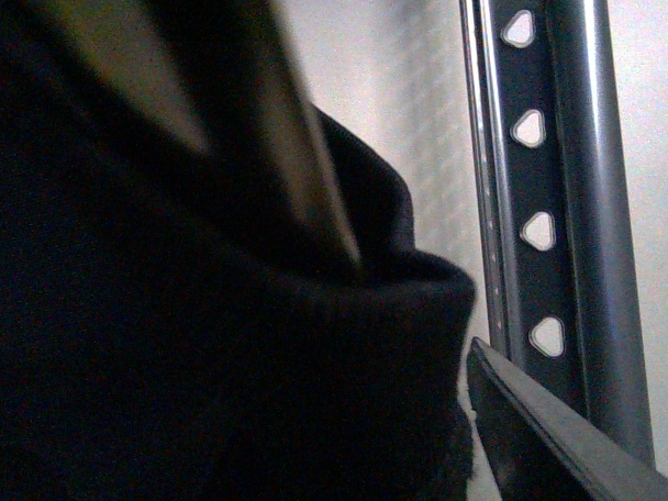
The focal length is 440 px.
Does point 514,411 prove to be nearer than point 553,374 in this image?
Yes

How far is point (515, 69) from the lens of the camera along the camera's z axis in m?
0.221

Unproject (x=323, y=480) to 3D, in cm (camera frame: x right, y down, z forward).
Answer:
(-0.2, 4.0, 7.5)

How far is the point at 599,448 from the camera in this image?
64 mm

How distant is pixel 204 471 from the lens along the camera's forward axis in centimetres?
6.5

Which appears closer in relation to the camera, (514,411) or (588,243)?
(514,411)

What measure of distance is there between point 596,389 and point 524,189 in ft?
0.327

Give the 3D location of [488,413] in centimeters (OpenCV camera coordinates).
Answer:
(3.0, 3.1, 8.4)

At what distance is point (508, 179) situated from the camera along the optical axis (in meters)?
0.222

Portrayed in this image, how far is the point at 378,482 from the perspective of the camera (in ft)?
0.253

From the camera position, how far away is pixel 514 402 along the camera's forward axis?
0.076 meters

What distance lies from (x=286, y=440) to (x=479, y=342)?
1.68 inches

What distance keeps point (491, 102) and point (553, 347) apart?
0.127 m

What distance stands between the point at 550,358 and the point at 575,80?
0.133 meters

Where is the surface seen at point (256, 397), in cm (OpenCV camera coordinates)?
(-1.3, 2.5, 7.4)

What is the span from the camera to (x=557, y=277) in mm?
216

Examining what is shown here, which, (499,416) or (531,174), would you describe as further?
(531,174)

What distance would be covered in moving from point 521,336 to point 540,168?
0.085 meters

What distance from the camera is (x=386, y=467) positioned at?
0.077 meters

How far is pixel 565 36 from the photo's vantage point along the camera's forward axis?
206 mm
